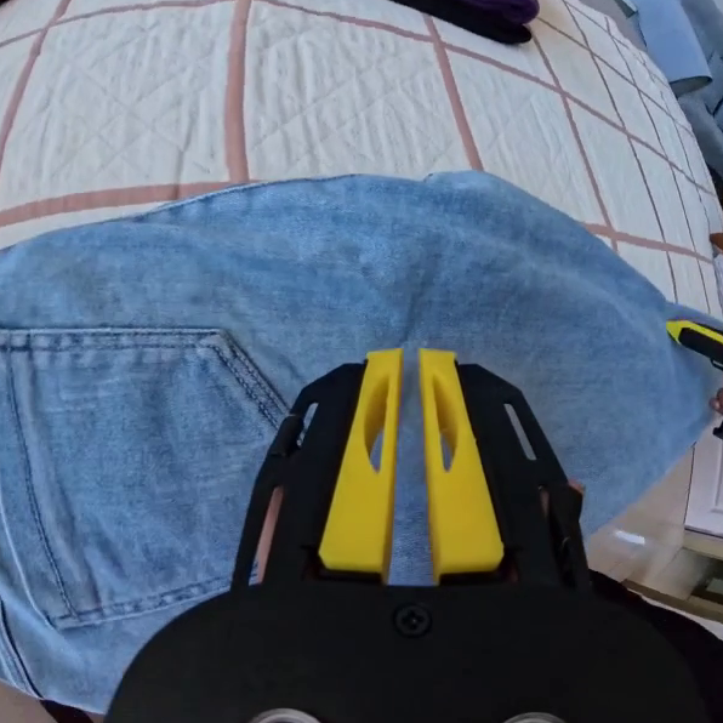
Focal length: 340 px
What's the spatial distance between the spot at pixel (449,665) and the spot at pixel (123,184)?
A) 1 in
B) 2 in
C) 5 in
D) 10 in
D
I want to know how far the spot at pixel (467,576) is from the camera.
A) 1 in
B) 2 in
B
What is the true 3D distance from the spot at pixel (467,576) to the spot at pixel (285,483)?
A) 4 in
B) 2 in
B
